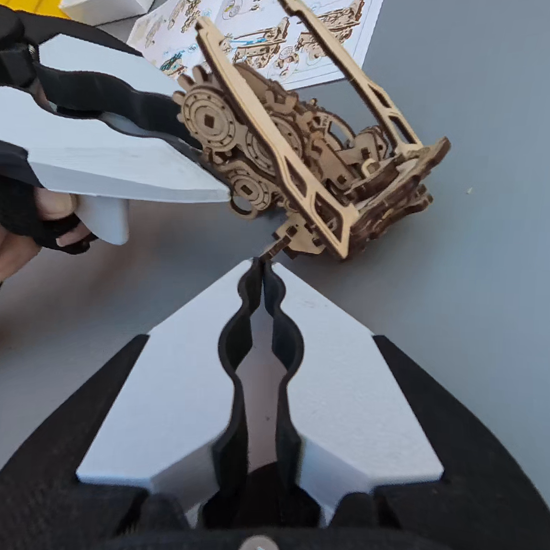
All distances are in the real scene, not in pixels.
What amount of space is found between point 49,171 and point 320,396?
113 mm

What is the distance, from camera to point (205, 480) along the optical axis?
69 millimetres

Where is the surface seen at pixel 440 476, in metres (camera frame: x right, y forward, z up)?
(0.028, 0.063, -0.034)

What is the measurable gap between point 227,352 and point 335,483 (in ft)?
0.134

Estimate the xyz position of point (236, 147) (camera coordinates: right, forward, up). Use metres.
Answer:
(-0.013, 0.129, 0.042)

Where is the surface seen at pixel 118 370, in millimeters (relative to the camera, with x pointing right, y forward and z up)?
(-35, 83, -21)

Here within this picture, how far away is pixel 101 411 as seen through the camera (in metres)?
0.073

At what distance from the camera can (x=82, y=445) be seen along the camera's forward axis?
0.067 m

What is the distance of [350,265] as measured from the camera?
0.172 meters

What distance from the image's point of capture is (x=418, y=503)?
59 mm

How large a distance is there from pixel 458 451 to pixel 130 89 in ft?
0.508

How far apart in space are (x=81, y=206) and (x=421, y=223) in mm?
142

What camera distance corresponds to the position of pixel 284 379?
16.6cm

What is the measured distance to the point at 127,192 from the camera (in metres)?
0.131

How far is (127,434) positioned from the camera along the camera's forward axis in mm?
69

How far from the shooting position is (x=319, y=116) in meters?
0.127
